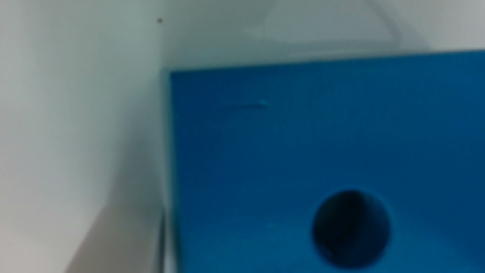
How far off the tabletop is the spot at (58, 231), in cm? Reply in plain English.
The spot at (58, 231) is 0.0 cm above the tabletop.
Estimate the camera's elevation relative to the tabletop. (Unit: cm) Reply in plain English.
The camera is 15.4 cm above the tabletop.
